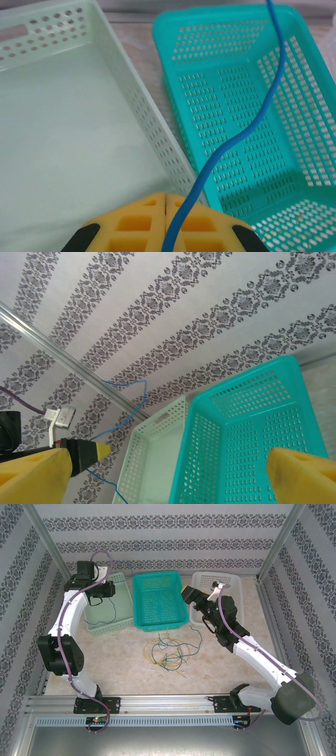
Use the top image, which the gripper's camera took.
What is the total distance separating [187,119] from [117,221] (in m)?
0.180

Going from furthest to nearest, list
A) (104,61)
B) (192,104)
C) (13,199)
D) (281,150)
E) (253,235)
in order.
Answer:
1. (281,150)
2. (192,104)
3. (104,61)
4. (13,199)
5. (253,235)

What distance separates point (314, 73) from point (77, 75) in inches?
14.79

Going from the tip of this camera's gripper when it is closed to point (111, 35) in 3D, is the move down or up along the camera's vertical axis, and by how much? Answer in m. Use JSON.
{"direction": "up", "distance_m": 0.153}

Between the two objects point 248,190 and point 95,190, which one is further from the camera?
point 248,190

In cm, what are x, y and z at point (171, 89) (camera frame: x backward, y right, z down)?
(-24.4, 0.8, -4.6)

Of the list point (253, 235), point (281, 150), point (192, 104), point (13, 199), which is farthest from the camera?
point (281, 150)

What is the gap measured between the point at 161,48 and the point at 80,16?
5.16 inches

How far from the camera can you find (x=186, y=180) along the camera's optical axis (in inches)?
10.36

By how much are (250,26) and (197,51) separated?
3.72 inches

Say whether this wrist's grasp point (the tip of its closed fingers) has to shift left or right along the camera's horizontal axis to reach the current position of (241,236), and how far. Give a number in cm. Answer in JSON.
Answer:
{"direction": "right", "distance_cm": 2.1}

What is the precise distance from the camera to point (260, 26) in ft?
1.134

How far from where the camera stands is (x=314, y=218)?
0.303 metres

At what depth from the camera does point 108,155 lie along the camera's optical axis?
0.305 meters

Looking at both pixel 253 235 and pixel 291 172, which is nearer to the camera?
pixel 253 235

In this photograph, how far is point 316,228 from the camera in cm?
28.1

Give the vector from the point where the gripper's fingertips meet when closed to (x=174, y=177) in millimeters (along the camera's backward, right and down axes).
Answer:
(-202, 14, 36)

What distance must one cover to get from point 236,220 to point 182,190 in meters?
0.231

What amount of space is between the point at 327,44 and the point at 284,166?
0.983 ft

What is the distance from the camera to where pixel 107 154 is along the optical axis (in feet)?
1.001

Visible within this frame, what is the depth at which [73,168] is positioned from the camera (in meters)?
0.289

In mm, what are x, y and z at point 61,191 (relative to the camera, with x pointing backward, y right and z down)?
(-278, -139, 86)

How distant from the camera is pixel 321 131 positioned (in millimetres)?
332

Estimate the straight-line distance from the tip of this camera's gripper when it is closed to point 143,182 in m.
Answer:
0.222

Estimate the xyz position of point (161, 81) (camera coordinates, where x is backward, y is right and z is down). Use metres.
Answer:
(-0.359, -0.004, -0.080)

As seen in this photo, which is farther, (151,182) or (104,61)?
(104,61)

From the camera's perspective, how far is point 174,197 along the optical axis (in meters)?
0.085
